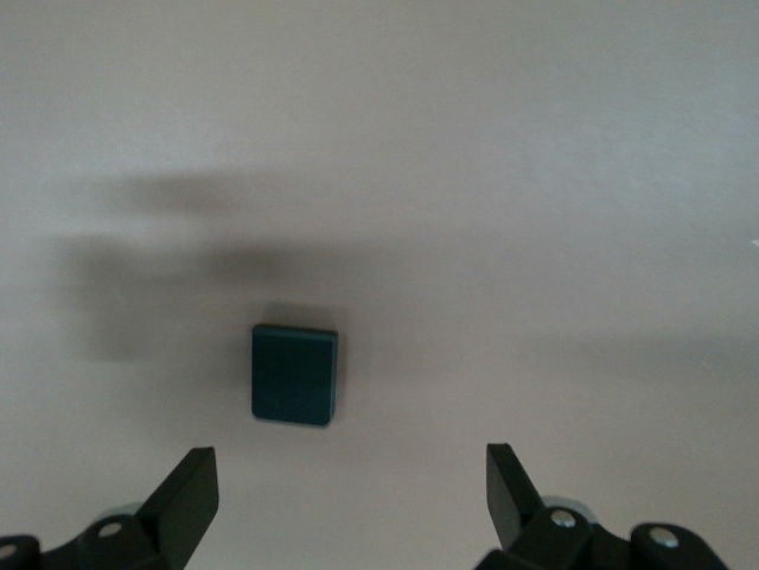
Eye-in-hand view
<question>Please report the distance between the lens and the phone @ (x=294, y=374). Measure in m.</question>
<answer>0.374m.</answer>
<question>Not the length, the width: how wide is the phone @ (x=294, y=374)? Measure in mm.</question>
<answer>70mm.</answer>
